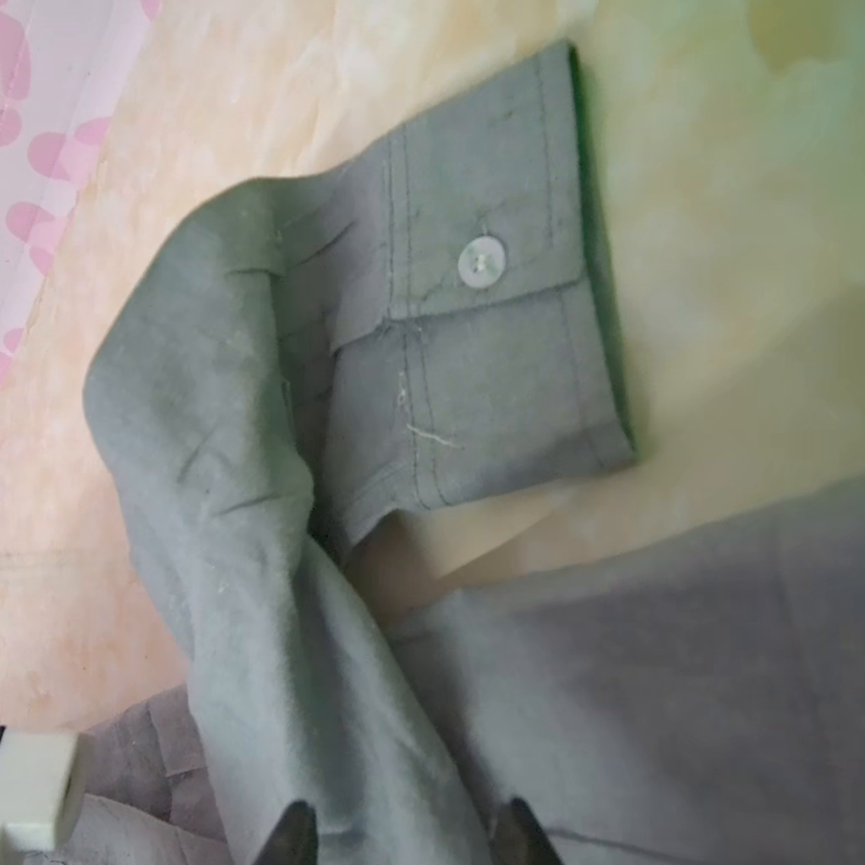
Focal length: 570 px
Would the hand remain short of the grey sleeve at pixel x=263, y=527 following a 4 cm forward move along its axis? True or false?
True

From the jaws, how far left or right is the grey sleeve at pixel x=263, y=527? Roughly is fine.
0.03 m left

